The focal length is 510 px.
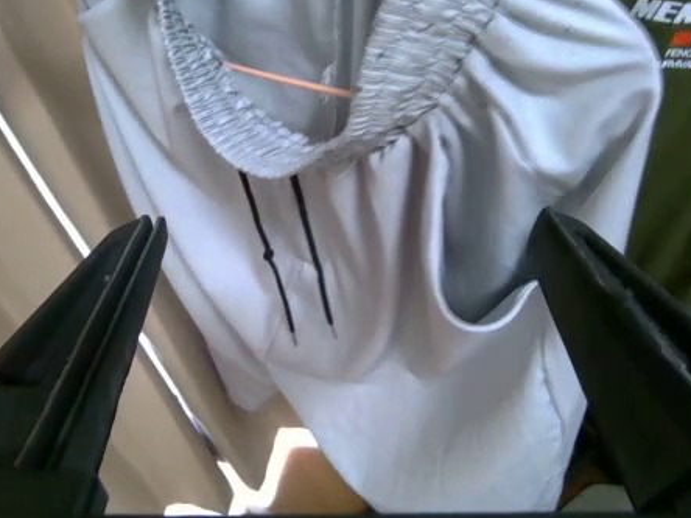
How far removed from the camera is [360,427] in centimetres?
49.1

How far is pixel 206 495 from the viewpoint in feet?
3.52

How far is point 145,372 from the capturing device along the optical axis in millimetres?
758

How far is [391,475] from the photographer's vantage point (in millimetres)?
480

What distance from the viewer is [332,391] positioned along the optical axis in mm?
499

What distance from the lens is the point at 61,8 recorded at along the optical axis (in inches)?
17.92

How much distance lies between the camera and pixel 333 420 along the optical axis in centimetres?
50.8

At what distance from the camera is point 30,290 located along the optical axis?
61.8 cm

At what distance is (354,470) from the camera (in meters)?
0.51
